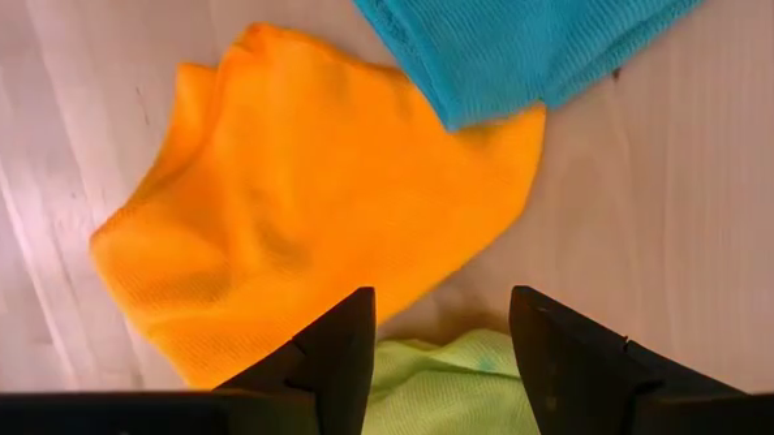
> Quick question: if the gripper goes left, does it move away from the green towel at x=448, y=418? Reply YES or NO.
YES
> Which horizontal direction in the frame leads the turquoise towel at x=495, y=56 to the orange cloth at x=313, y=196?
left
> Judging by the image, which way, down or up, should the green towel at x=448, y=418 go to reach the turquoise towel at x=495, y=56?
up
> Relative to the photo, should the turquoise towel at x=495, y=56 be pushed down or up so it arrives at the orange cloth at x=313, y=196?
down
